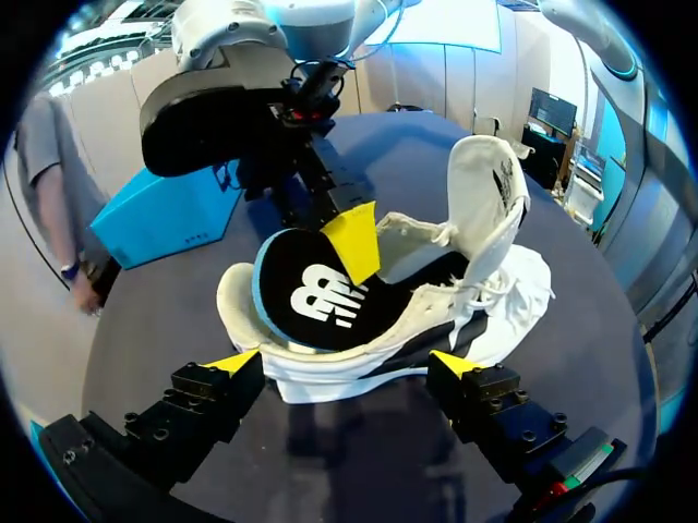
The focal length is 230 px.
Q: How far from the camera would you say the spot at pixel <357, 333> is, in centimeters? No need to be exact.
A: 12 centimeters.
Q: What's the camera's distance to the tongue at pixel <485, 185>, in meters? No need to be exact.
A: 0.09 meters.
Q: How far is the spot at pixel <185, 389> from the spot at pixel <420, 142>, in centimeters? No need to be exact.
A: 62 centimeters.
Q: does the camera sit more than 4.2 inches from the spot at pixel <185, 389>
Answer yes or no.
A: No.
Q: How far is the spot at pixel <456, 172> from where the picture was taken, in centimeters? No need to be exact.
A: 10 centimeters.
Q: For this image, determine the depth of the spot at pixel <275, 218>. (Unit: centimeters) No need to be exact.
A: 35 centimeters.
